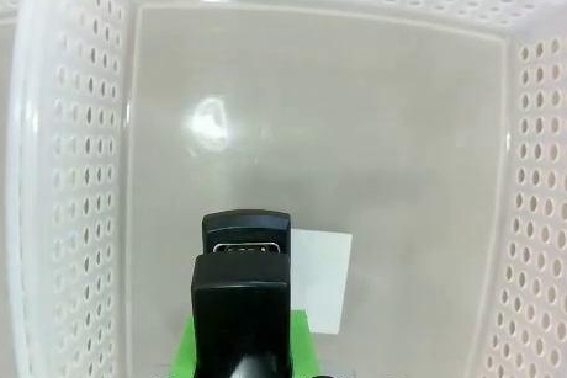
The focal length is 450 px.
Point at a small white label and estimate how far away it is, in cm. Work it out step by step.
Pixel: (319, 254)
Edges: (313, 332), (322, 231)
Size in the image = sqrt((322 - 313)^2 + (332 - 231)^2) = 101 px
Real size: about 5.0 cm
Distance from the camera = focal length * real size / size in the image = 450 * 5.0 / 101 = 22.3 cm
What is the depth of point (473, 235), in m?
0.20
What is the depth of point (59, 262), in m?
0.15
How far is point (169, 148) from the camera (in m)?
0.20
